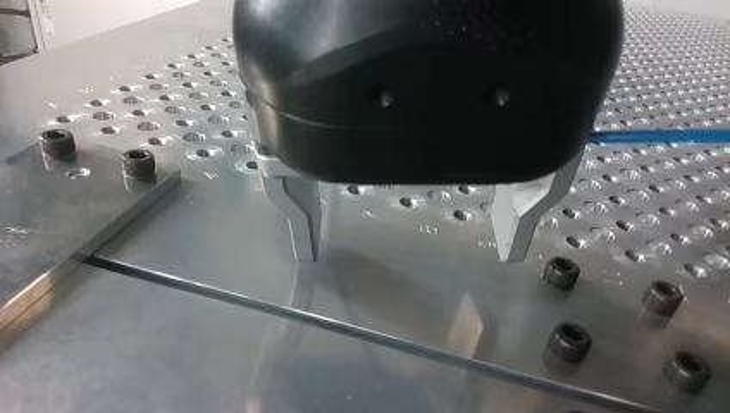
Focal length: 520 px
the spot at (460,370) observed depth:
0.126 metres
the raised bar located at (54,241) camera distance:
0.139 metres
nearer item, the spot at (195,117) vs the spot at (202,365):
The spot at (202,365)
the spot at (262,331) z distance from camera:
0.128 metres
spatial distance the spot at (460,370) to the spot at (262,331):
0.049 metres
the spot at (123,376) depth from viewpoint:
0.113 metres
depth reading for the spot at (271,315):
0.133 metres
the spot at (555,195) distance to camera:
0.146 metres
